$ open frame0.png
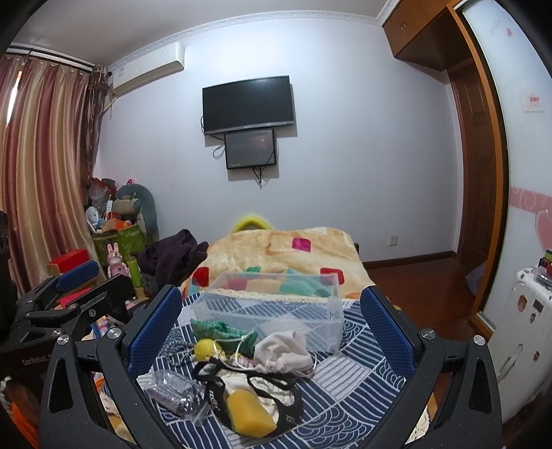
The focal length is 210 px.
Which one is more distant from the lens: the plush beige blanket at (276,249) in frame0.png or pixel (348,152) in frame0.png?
pixel (348,152) in frame0.png

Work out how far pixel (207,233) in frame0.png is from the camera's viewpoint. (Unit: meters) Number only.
1.80

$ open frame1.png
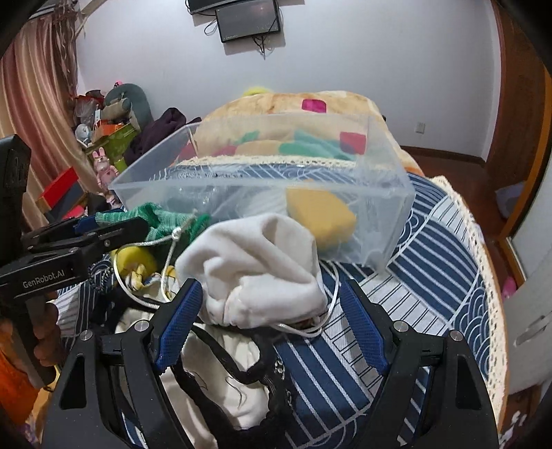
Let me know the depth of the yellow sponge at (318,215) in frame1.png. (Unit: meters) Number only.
0.13

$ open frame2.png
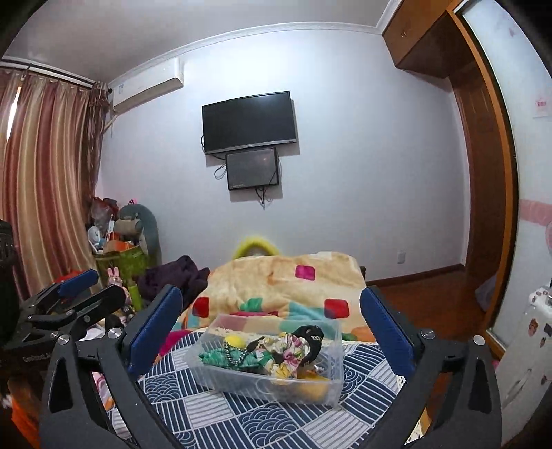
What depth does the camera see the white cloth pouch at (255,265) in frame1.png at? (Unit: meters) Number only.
0.11

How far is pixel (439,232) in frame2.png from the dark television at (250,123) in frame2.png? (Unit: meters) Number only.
1.92

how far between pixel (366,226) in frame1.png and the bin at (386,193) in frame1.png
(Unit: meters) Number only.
0.03

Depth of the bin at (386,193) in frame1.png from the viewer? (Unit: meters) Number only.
0.10

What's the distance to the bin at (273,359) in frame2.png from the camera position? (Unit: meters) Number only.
0.29

